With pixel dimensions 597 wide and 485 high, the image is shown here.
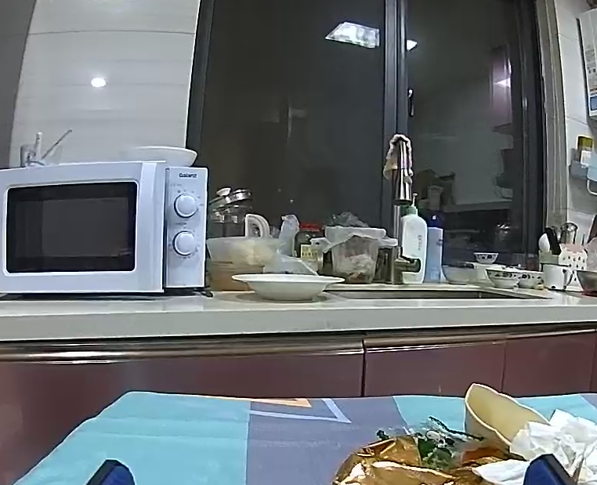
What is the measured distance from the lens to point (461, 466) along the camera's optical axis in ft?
0.982

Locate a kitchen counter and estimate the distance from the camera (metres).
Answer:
(245, 318), 0.776 metres

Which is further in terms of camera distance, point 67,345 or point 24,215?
point 24,215

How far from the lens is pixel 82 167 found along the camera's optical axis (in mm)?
867

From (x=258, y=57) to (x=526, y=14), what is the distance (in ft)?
4.554

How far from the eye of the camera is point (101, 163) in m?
0.870

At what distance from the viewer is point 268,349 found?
0.781m

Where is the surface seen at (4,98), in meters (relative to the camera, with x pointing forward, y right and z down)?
(1.047, -0.756, -0.406)

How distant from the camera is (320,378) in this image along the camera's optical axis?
2.650 feet

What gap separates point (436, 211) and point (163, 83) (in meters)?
1.094

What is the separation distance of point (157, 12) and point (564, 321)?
1.410 meters

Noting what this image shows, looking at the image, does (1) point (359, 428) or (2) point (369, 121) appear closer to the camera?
(1) point (359, 428)

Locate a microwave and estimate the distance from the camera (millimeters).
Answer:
(96,228), 873 millimeters

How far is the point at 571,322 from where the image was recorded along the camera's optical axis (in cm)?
105.5

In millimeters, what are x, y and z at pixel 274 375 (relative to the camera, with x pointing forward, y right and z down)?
(782, -41, 220)

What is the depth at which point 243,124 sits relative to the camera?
59.33 inches

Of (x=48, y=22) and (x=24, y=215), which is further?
(x=48, y=22)

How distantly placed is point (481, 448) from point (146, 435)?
0.316 meters

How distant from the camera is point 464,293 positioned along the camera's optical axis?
1374mm
